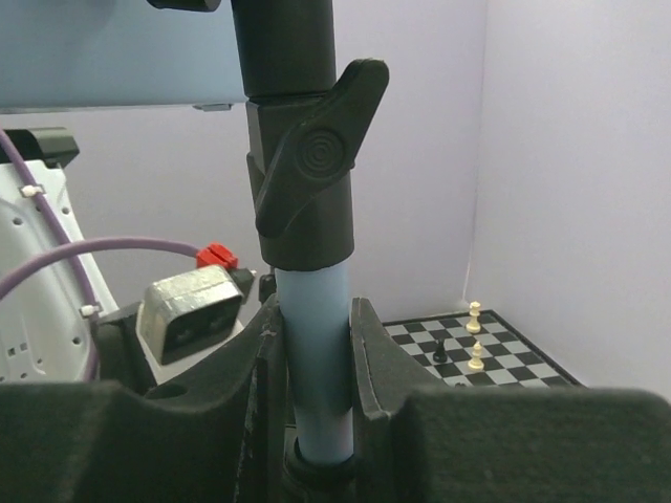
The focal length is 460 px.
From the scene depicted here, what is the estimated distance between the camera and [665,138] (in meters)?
0.546

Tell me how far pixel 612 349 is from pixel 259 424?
0.708 meters

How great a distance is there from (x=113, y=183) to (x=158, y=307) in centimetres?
56.8

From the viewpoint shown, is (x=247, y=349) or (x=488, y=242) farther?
(x=488, y=242)

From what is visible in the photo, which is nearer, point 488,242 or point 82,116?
point 82,116

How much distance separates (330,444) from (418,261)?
0.828 metres

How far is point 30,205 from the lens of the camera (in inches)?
12.56

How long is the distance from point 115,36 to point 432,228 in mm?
863

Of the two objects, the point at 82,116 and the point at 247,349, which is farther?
the point at 82,116

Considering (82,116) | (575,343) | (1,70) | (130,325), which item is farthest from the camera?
(575,343)

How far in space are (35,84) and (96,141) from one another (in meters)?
0.657

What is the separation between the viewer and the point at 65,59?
9.8 cm

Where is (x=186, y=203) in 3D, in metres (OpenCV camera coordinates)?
(-0.244, -0.078, 0.745)

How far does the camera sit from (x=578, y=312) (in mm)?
708

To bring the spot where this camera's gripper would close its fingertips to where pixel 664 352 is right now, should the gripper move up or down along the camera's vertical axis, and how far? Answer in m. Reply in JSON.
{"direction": "down", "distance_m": 0.113}

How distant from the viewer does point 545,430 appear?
3.1 cm

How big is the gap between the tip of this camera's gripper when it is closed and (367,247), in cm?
74.2

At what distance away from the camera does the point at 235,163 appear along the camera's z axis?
0.753m

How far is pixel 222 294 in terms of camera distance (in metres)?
0.224

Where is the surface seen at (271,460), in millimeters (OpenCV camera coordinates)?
(-15, 48, 105)

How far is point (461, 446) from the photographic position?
3.3cm

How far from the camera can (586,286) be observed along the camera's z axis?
687 mm

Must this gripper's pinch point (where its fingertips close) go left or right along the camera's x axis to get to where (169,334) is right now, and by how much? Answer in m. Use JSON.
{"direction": "left", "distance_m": 0.074}

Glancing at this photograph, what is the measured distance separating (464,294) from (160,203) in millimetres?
656

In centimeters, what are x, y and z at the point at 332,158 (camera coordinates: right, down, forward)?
(-0.1, -2.0, 9.7)

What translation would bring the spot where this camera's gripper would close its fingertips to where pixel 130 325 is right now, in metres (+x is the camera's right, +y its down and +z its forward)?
(-0.116, 0.025, 0.117)

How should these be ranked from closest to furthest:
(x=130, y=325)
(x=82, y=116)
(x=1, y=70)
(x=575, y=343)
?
(x=1, y=70) → (x=130, y=325) → (x=82, y=116) → (x=575, y=343)
